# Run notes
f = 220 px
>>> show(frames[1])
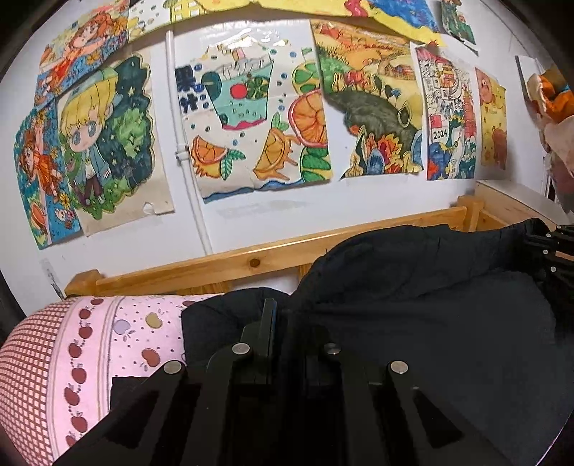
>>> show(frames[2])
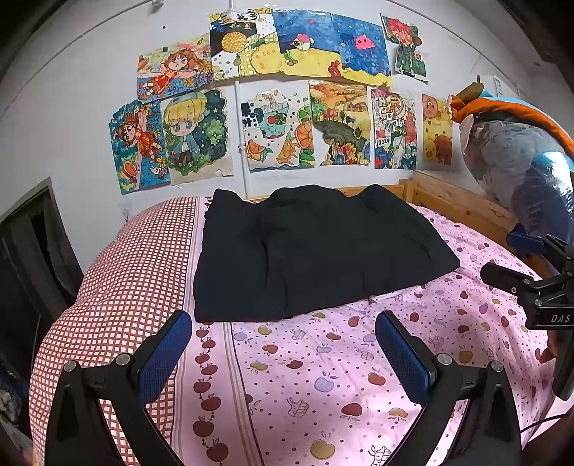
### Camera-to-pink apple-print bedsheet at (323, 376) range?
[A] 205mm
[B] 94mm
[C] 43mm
A

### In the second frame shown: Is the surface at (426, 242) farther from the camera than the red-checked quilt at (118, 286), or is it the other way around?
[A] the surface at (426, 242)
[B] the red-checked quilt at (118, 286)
A

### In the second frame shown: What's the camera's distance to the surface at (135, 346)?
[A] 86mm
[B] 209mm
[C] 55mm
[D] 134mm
B

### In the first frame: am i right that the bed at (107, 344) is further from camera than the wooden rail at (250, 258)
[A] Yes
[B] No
B

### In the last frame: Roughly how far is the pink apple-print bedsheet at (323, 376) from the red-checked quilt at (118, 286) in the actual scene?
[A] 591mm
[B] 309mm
B

